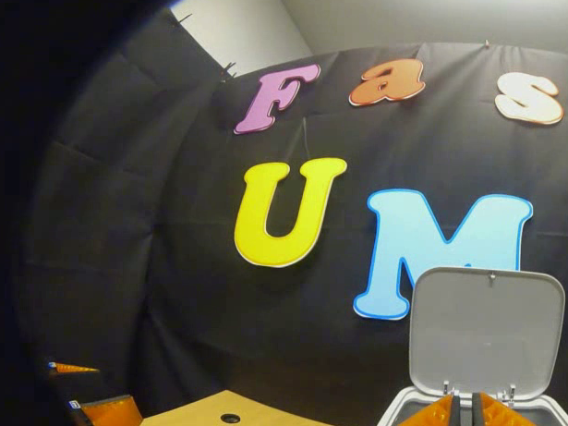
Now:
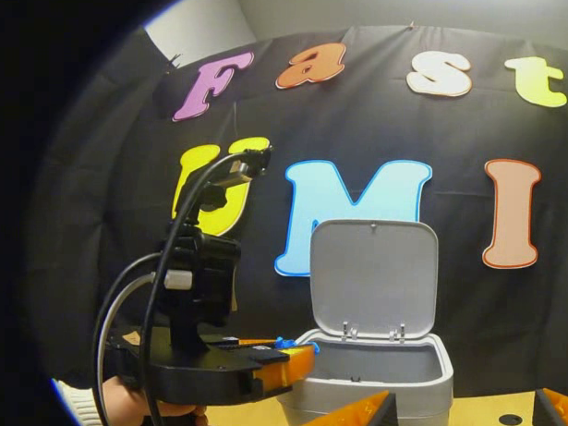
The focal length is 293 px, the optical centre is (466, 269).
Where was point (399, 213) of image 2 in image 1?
[498, 255]
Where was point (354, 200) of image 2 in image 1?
[447, 238]
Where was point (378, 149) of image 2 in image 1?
[469, 179]
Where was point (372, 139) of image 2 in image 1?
[462, 169]
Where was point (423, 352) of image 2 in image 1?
[535, 415]
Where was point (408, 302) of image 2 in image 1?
[522, 361]
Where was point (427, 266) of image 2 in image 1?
[548, 323]
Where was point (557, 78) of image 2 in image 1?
out of view
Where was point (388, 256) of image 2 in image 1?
[506, 311]
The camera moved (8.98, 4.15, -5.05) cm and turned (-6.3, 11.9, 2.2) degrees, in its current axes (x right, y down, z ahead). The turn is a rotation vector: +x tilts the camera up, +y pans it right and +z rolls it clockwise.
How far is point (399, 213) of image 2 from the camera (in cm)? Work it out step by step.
Match in image 1: (498, 255)
Lens distortion: too large to triangulate
Depth by eye ≈ 62.2 cm
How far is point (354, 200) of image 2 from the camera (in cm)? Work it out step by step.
Match in image 1: (447, 238)
Lens distortion: too large to triangulate
Depth by eye ≈ 60.3 cm
